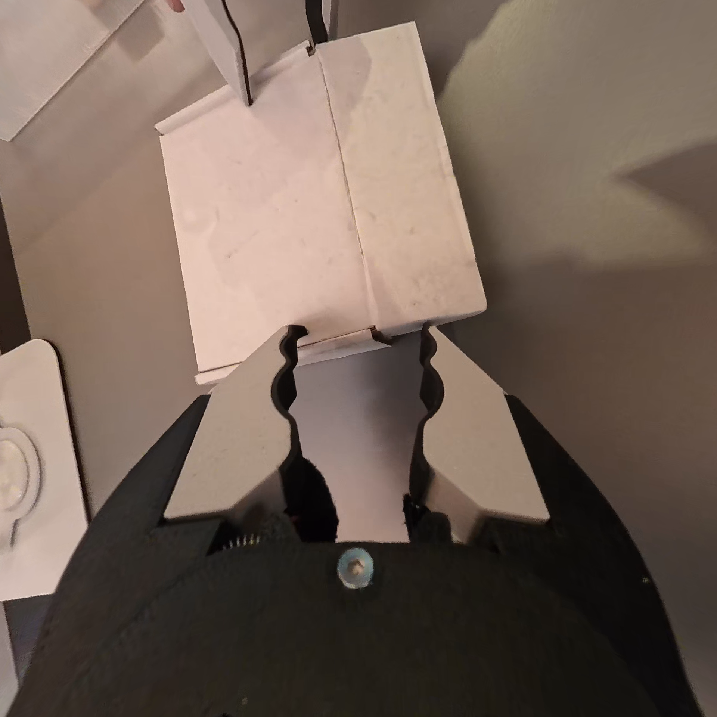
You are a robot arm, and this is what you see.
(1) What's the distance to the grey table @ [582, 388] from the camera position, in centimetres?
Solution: Roughly 16.0 centimetres.
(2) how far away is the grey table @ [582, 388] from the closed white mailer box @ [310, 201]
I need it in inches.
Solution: Just about 6.8 inches.
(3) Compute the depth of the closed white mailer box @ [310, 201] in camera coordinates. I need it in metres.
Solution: 0.152 metres.
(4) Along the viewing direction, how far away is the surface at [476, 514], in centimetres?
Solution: That's 6.1 centimetres.
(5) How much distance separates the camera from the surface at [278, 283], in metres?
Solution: Depth: 0.155 metres.
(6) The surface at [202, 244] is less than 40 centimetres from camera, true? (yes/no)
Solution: Yes
